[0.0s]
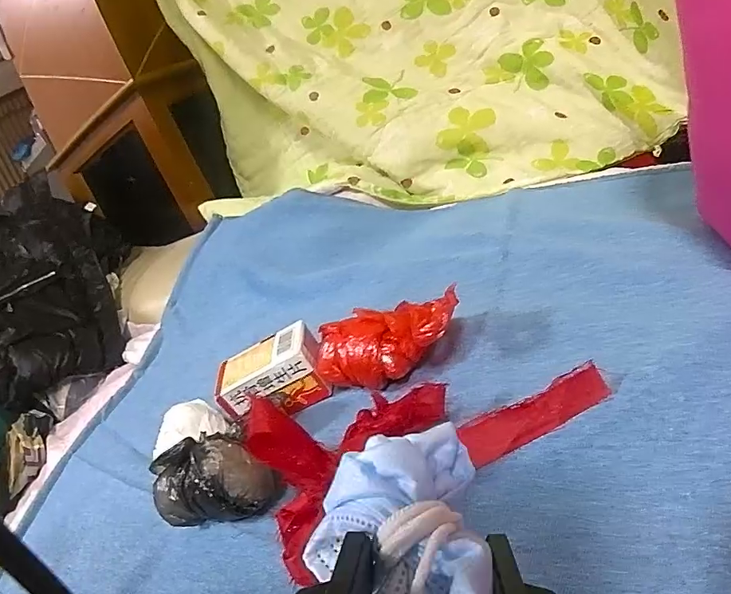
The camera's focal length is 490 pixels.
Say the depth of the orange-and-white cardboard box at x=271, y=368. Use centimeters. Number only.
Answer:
35.6
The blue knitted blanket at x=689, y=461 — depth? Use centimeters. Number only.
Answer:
18.7
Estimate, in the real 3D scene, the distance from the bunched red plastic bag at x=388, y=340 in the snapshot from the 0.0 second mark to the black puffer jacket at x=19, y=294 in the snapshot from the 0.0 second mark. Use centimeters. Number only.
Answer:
79.6
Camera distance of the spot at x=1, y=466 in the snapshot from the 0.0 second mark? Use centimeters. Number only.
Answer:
53.2
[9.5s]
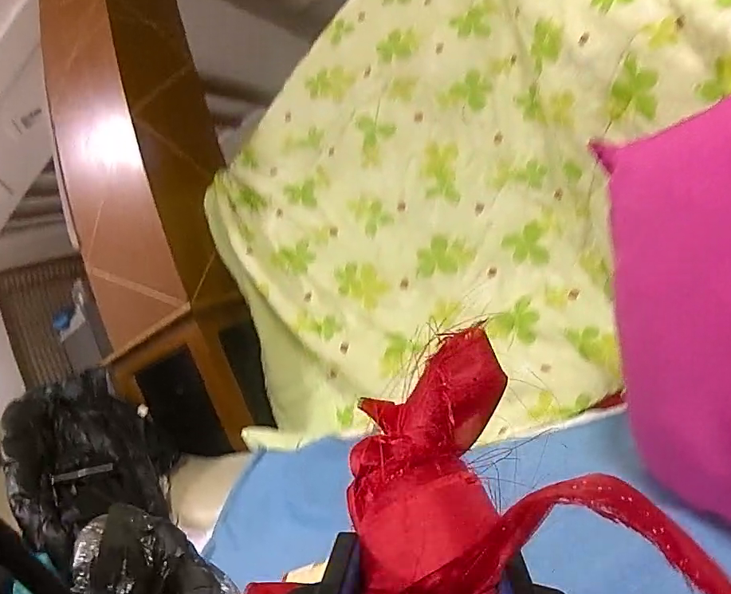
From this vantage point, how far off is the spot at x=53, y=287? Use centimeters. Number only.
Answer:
440.5
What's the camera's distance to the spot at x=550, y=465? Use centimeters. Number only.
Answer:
59.9
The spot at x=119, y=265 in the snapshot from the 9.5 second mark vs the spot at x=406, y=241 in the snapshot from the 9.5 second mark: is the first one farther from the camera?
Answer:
Yes.
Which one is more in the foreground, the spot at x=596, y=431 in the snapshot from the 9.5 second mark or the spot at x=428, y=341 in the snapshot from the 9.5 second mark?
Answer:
spot at x=596, y=431 in the snapshot from the 9.5 second mark
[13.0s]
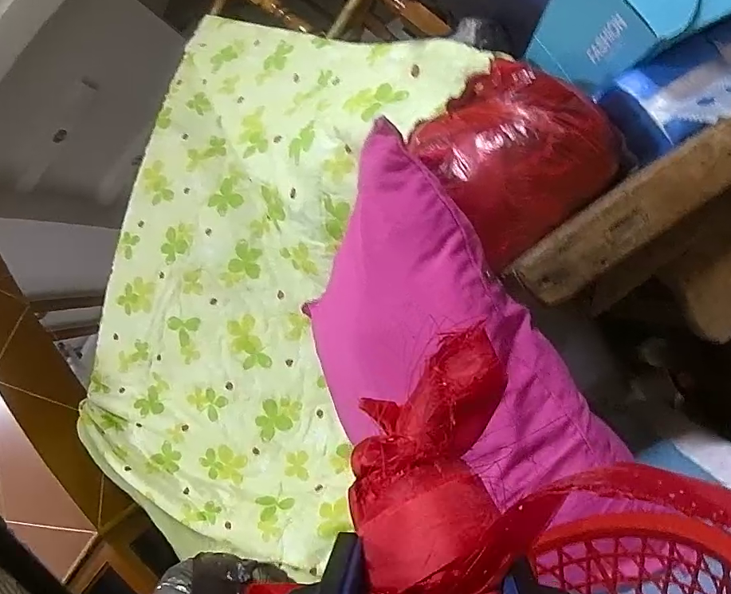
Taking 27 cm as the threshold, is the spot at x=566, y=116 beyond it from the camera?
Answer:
Yes.
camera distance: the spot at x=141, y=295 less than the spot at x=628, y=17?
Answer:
No.
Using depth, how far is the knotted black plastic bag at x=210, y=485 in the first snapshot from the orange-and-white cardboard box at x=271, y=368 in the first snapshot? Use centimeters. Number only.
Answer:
10.1
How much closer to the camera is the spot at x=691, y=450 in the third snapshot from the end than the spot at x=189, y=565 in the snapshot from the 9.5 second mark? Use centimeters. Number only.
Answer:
3.2
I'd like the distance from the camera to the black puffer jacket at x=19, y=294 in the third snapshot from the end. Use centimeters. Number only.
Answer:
75.9
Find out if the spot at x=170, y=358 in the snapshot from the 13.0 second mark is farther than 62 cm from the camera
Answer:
Yes.
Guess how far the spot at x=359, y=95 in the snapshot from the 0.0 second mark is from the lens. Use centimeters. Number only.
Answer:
82.6
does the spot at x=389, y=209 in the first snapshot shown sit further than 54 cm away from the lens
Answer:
Yes.
